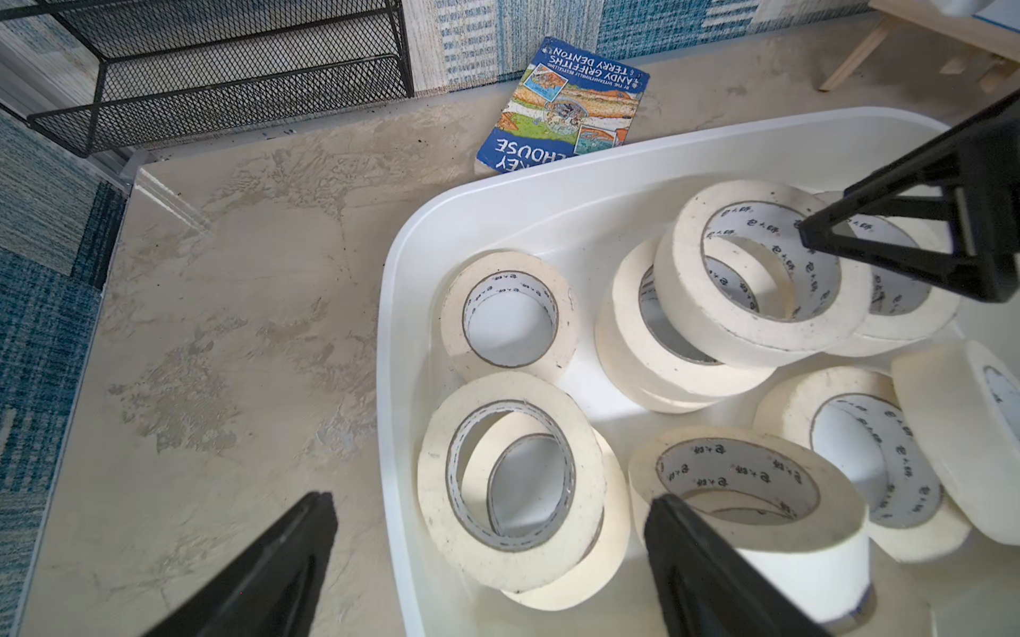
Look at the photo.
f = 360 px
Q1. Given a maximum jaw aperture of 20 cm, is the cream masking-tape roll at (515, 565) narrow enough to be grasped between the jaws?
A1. yes

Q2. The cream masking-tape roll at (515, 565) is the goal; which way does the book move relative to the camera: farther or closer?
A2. closer

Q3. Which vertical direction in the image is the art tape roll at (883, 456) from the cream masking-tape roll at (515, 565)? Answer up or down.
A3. up

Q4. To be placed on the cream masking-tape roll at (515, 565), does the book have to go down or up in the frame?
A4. down

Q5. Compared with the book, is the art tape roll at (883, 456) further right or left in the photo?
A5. right

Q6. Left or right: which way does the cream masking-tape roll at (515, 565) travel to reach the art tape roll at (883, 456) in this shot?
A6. right

